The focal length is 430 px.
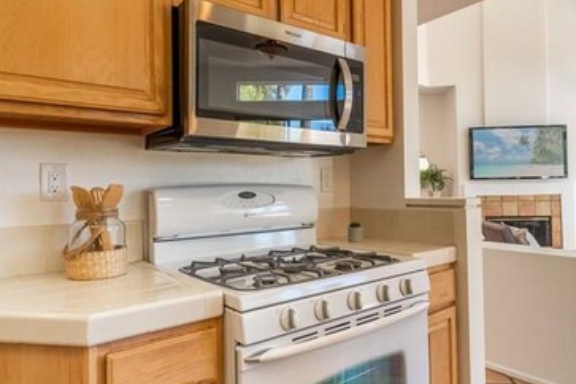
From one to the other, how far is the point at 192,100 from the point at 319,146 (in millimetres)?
524

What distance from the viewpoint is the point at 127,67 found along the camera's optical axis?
1212mm

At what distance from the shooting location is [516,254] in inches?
100

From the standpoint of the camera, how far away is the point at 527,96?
19.7 feet

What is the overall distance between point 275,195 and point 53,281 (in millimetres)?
839

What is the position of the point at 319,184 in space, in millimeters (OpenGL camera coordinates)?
(159, 37, -2053)

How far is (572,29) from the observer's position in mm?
5874

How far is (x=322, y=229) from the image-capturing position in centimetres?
207

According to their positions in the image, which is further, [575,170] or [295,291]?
[575,170]

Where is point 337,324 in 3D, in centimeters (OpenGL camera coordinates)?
(14, -37, -121)

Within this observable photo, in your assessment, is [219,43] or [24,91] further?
[219,43]

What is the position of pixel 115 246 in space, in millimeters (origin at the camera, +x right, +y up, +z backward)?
(-506, -159, -1285)

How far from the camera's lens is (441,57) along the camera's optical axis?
6.26 meters

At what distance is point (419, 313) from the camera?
147cm

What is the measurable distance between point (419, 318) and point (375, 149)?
2.76 ft

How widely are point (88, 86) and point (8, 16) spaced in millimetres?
223

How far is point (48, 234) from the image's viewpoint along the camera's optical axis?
135cm

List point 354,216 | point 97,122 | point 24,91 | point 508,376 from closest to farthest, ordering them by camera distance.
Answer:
1. point 24,91
2. point 97,122
3. point 354,216
4. point 508,376

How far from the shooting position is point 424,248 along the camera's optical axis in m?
1.72

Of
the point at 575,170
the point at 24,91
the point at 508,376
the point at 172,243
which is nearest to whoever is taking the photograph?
the point at 24,91

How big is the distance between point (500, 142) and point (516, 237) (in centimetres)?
296

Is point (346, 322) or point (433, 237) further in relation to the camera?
point (433, 237)

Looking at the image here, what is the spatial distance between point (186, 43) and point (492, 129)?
5.79m
